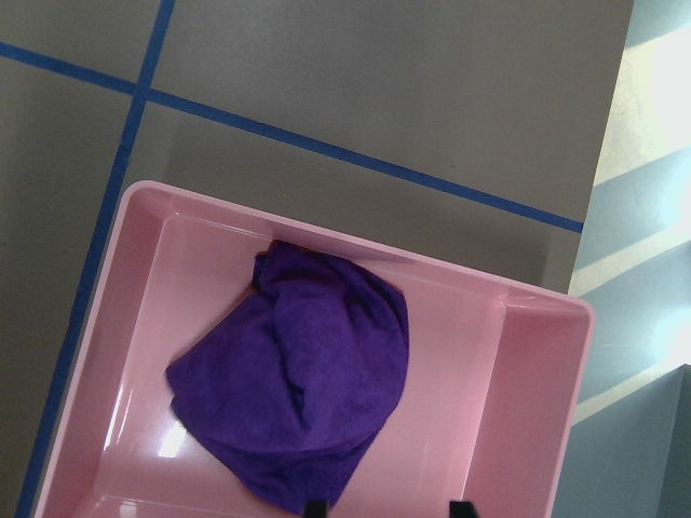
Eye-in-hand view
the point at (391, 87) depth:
42.7 cm
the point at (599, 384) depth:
118.8 cm
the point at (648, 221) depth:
121.6 cm
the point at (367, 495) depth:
42.2 cm
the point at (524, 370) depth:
40.4 cm
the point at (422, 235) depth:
43.4 cm
